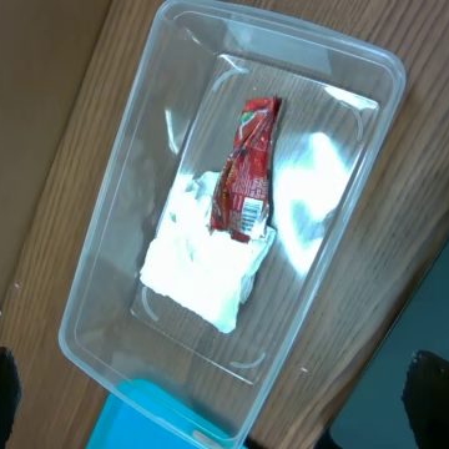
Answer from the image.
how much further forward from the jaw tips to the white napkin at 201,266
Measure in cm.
26.5 centimetres

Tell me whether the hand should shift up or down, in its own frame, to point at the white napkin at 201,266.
Down

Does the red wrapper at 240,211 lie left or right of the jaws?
Right

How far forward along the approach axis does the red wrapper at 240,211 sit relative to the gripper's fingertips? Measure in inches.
10.1 inches

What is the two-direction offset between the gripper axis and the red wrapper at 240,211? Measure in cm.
Right: 2.5 centimetres and down: 6.7 centimetres

